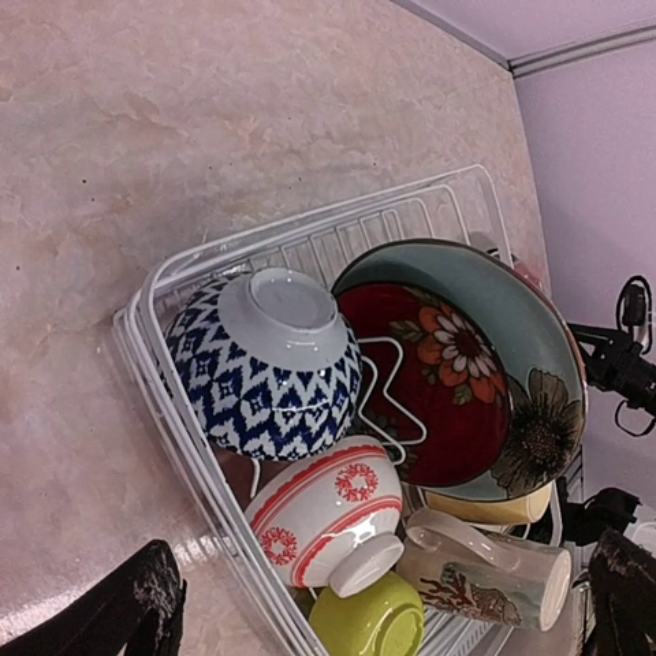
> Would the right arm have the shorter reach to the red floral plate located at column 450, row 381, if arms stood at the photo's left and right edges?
yes
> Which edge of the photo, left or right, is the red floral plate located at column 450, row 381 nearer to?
right
